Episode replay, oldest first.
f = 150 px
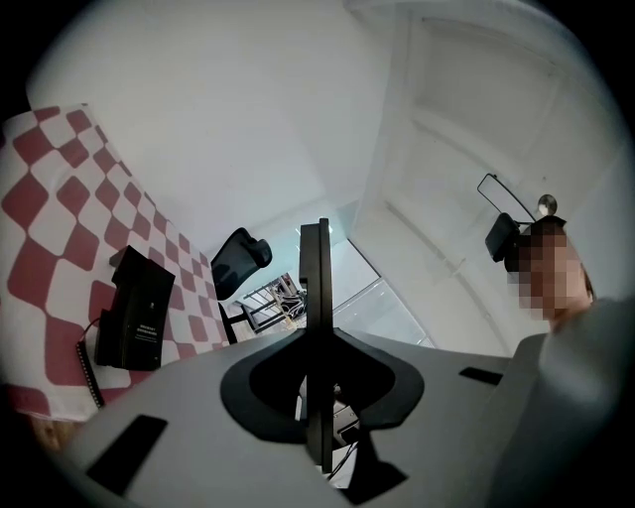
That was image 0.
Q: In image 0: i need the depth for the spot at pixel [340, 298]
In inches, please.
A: 92.5 inches
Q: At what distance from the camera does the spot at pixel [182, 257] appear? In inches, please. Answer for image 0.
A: 17.4 inches
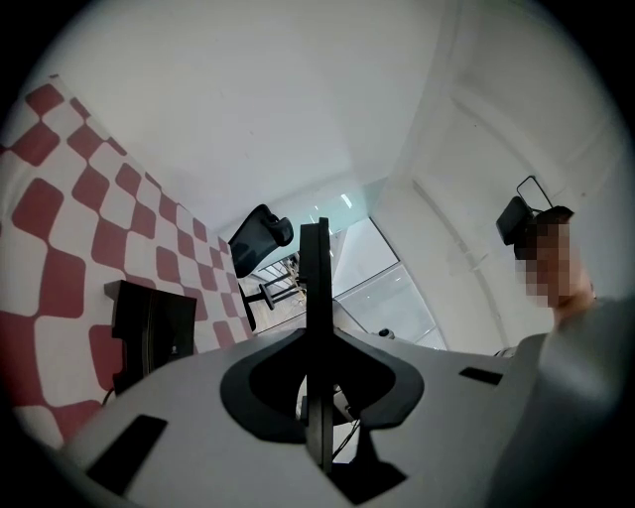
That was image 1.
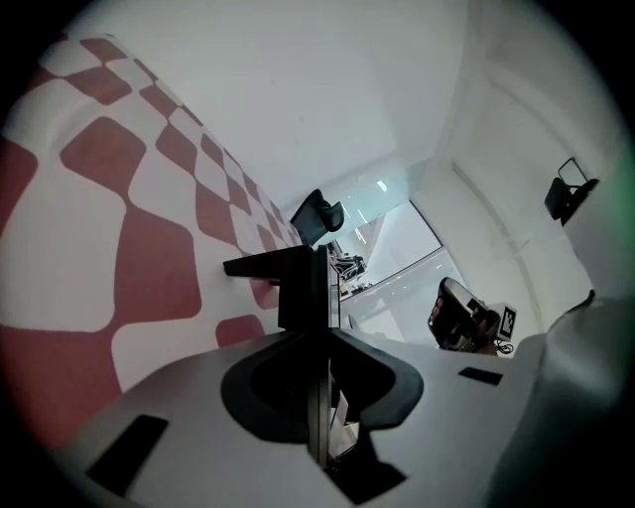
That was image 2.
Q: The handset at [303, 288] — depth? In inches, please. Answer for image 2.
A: 4.4 inches
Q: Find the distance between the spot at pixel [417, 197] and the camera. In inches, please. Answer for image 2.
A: 79.2 inches
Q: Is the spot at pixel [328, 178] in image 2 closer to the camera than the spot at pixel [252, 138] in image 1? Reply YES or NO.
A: NO
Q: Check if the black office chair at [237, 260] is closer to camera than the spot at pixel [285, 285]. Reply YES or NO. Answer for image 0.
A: YES
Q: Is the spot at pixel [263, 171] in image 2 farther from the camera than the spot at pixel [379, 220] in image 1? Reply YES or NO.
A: NO
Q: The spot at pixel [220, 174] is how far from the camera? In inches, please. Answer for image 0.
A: 34.1 inches
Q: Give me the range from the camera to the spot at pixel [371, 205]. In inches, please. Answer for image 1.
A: 81.6 inches
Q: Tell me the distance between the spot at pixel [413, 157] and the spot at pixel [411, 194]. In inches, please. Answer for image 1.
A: 29.5 inches
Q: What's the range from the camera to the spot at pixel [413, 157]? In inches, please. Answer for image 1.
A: 65.0 inches
